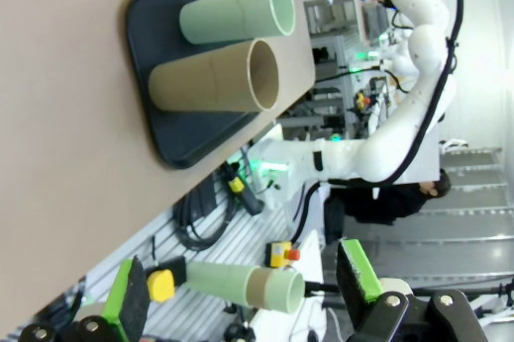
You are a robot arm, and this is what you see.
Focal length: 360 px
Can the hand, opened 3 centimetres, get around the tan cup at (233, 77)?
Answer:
No.
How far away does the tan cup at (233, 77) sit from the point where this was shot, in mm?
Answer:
394
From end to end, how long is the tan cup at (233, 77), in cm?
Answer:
16.6
